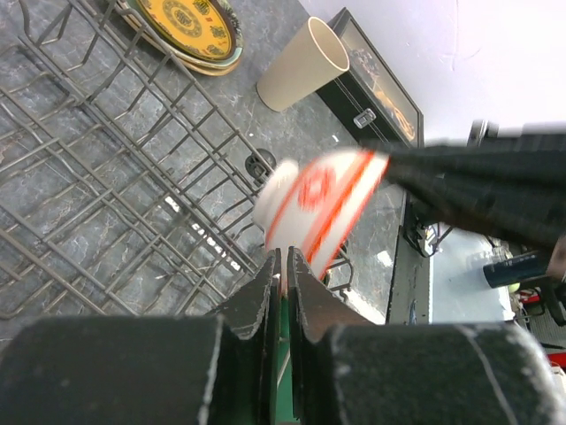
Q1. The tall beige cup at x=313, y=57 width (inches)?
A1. ~2.8 in

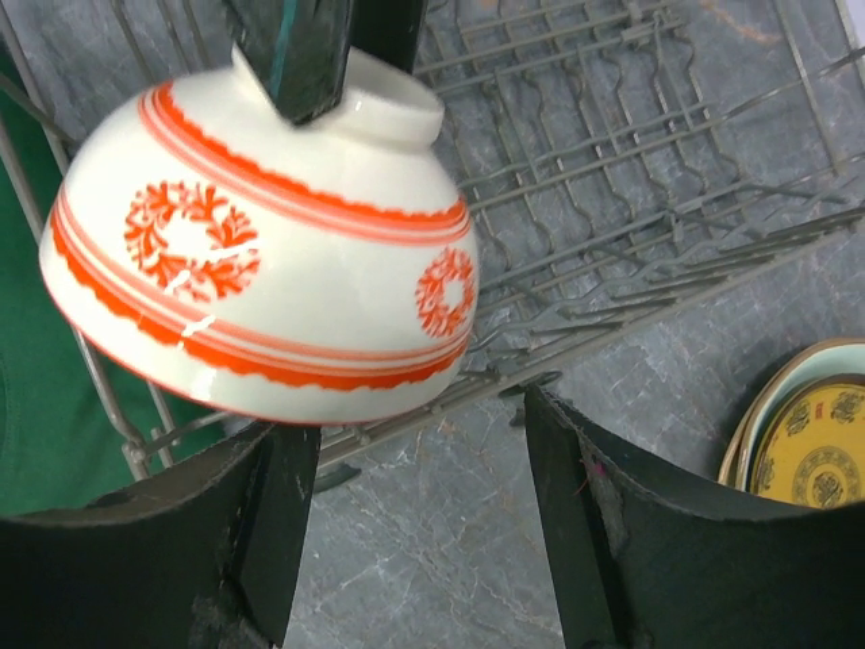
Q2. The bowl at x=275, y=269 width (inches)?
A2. ~3.4 in

